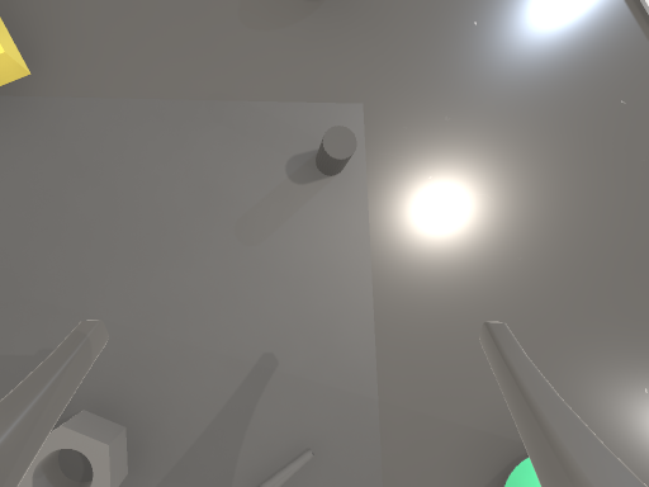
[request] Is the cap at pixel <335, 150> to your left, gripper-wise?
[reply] no
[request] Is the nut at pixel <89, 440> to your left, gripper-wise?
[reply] yes
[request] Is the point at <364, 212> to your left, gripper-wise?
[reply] no
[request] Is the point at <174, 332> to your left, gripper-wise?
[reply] yes
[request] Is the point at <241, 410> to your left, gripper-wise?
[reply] yes
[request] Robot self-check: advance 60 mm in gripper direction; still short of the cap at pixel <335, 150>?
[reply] yes
